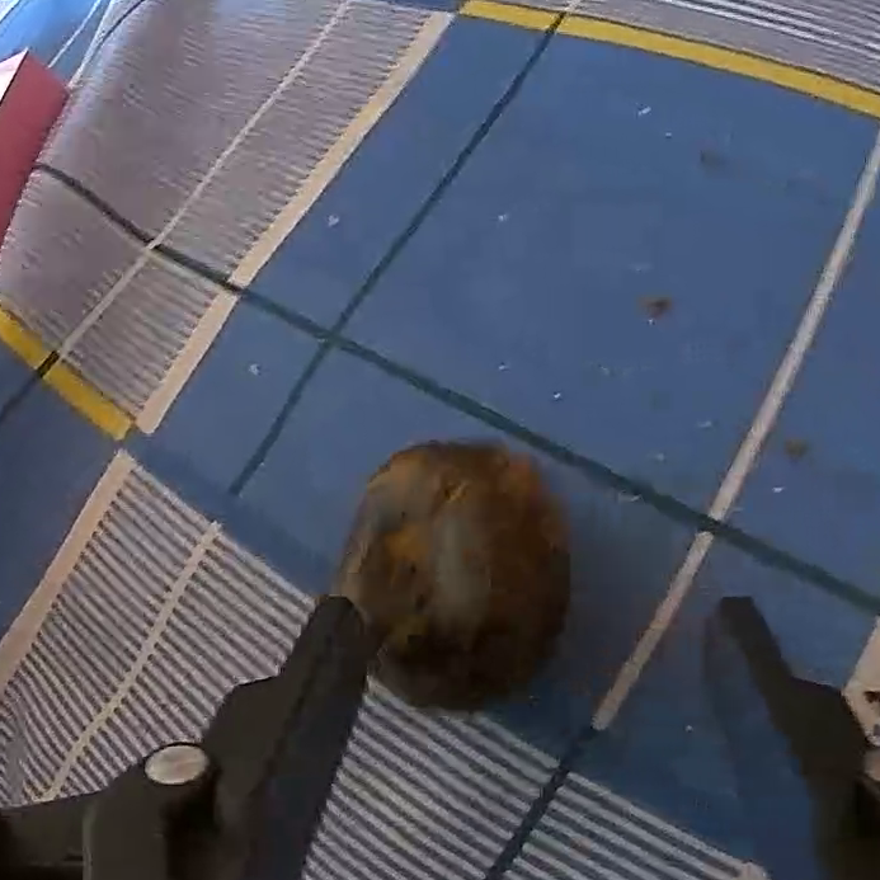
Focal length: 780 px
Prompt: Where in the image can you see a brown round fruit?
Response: [467, 572]

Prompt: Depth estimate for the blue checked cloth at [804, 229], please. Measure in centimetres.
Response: 16.1 centimetres

